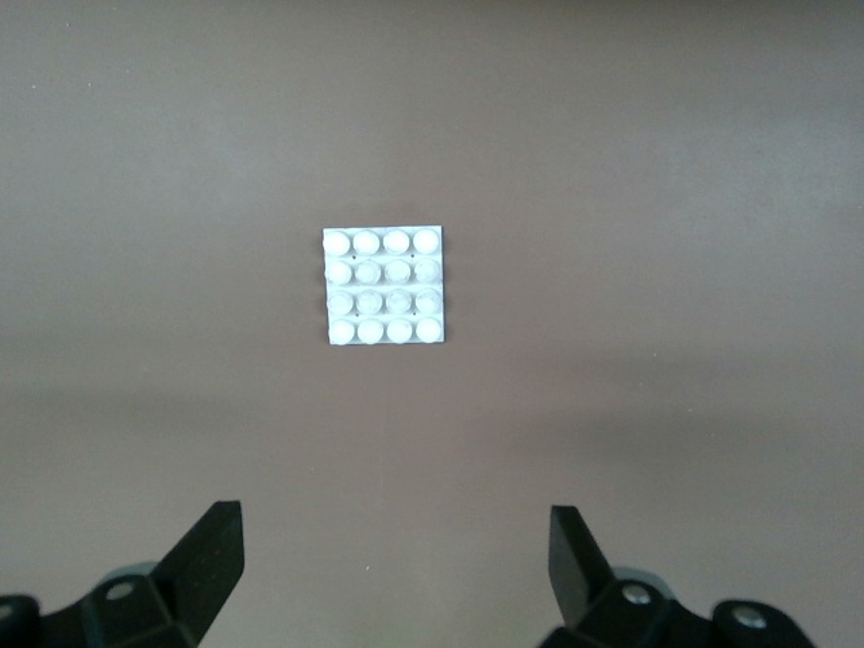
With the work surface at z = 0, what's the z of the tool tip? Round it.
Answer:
42 centimeters
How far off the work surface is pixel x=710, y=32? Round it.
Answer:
0 centimeters
